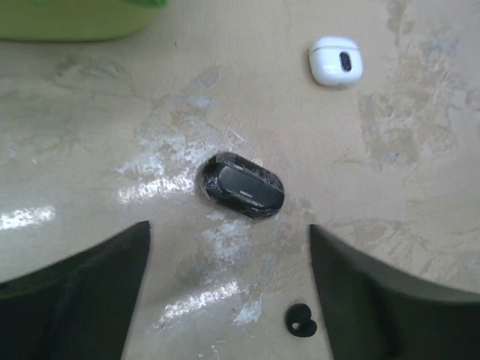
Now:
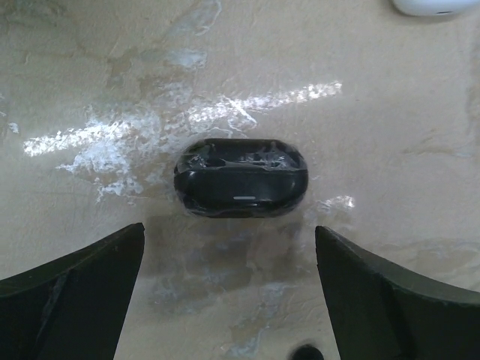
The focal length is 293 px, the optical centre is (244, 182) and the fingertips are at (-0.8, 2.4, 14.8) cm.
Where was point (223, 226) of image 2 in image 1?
[231, 213]
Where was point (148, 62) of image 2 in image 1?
[176, 103]
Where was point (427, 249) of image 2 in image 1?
[359, 225]
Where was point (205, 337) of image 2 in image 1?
[220, 303]
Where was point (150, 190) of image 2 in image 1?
[178, 186]
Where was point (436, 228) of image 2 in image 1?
[361, 211]
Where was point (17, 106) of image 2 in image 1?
[85, 127]
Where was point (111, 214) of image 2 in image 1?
[149, 204]
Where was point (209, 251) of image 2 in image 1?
[221, 231]
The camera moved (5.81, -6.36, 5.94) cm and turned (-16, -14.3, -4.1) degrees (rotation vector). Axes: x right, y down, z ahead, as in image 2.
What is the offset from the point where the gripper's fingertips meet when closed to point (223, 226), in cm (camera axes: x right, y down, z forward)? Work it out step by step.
Match in image 1: (231, 213)
Lens distortion: small
With the camera's turn undone = (231, 213) rotated by (16, 14.3, 4.1) degrees = (306, 132)
Disparity in y = 132 - 226 = -94 px
Pixels from centre = 132 - 182 = -50 px
Depth = (focal length × move down - pixels from centre × move ahead) / disparity = (293 × (-6.36) - (-50) × 5.94) / (-94) = (-1863.48 - (-297)) / (-94) = -1566.48 / (-94) = 16.7 cm
Right of the camera = (x - centre x) × depth / focal length = (223 - 244) × 16.7 / 293 = -1.2 cm
Down from the camera = (y - centre y) × depth / focal length = (226 - 182) × 16.7 / 293 = 2.5 cm
Offset = (right, down, depth) - fingertips = (-1.2, 2.5, 16.7) - (-0.8, 2.4, 14.8) = (-0.4, 0.1, 1.9) cm
Would closing now pinch that exact spot? maybe
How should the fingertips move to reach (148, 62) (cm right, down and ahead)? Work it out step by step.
Match in image 1: (176, 103)
Lens distortion: small
With the camera's turn undone = (176, 103) rotated by (16, 14.3, 4.1) degrees = (256, 6)
Disparity in x = 256 - 148 = 108 px
Pixels from centre = 256 - 244 = 12 px
Depth = (focal length × move right - pixels from centre × move ahead) / disparity = (293 × 5.81 - 12 × 5.94) / 108 = (1702.33 - 71.28) / 108 = 1631.05 / 108 = 15.1 cm
Right of the camera = (x - centre x) × depth / focal length = (148 - 244) × 15.1 / 293 = -4.9 cm
Down from the camera = (y - centre y) × depth / focal length = (62 - 182) × 15.1 / 293 = -6.2 cm
Offset = (right, down, depth) - fingertips = (-4.9, -6.2, 15.1) - (-0.8, 2.4, 14.8) = (-4.1, -8.6, 0.3) cm
Would closing now pinch that exact spot? no
